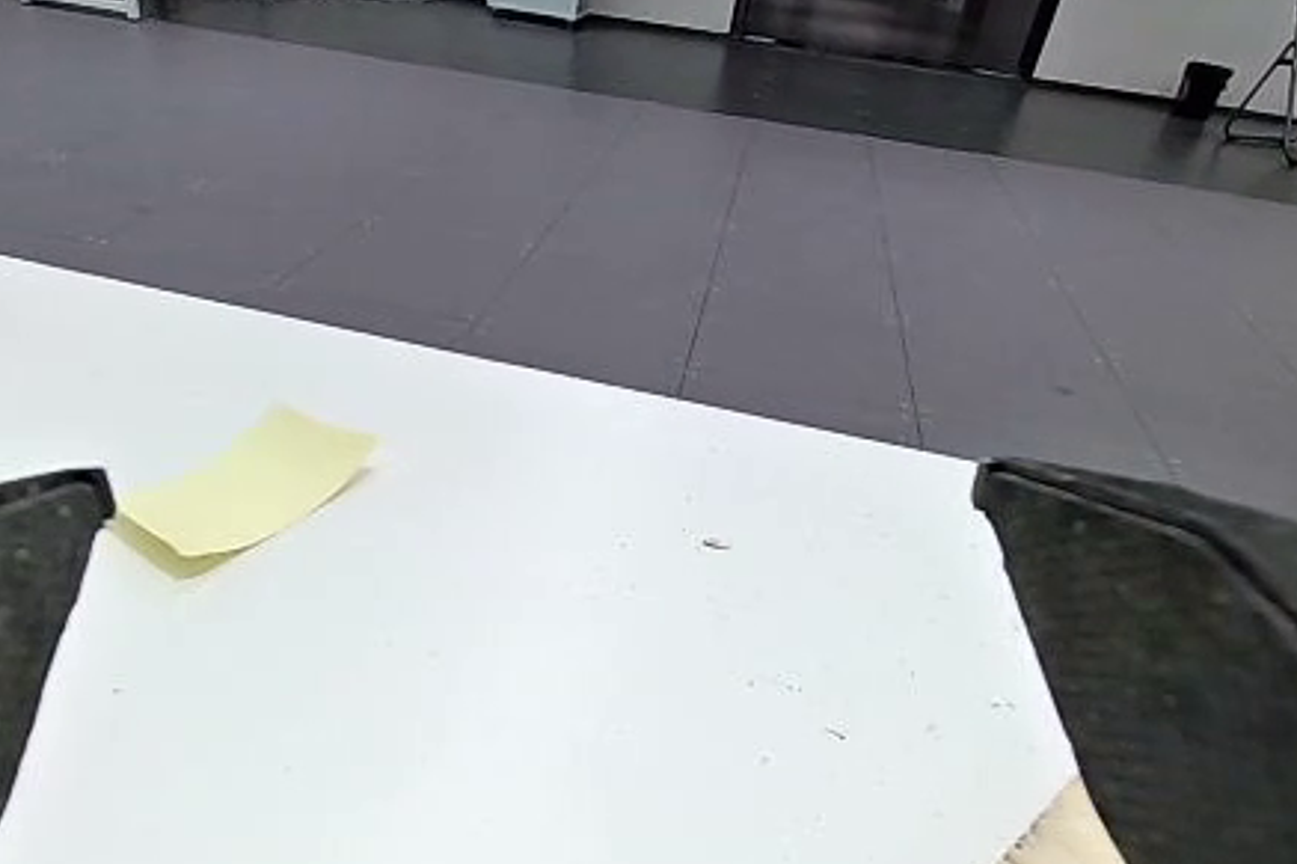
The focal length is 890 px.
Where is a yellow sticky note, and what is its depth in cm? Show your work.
Location: (247, 482)
Endpoints: (141, 545), (355, 428)
Apparent size = √((355 - 141)² + (545 - 428)²) = 244 px
Physical size ≈ 8.4 cm
Distance = focal length × physical size / apparent size = 890 × 8.4 / 244 = 30.6 cm
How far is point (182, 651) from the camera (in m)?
0.258
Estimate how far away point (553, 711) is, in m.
0.255
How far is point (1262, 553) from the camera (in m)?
0.063
